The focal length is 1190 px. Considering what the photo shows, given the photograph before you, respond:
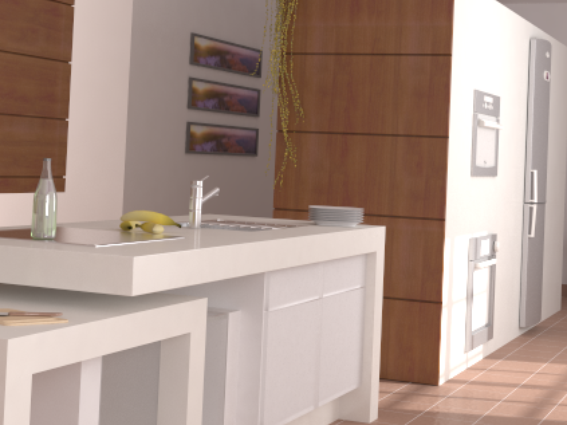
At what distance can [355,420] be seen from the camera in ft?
16.3

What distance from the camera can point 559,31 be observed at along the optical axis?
10207mm

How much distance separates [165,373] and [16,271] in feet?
1.88

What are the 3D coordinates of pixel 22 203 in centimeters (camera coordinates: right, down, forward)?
(-193, -7, 874)

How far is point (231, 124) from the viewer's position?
10.1 metres

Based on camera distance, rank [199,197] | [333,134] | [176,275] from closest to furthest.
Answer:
[176,275] → [199,197] → [333,134]

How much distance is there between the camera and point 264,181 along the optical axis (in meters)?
10.8

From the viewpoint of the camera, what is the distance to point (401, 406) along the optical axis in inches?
209

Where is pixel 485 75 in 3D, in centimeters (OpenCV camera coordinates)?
(110, -75, 649)

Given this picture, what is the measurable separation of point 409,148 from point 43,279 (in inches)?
120

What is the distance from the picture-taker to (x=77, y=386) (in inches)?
121

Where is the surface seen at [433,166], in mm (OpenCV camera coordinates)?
(729, -224, 5813)

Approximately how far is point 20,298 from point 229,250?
25.1 inches

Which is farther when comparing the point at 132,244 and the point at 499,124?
the point at 499,124

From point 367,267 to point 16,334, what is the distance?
2.45 meters

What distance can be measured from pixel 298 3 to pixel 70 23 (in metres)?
1.61

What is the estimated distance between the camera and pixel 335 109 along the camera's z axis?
19.7ft

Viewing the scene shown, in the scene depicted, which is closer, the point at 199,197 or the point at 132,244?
the point at 132,244

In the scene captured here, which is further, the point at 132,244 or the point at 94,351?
the point at 132,244

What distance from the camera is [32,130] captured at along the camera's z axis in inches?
262

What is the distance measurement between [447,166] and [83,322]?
10.5 ft

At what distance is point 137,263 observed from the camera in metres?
3.03

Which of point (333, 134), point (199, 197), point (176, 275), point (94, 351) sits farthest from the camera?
point (333, 134)
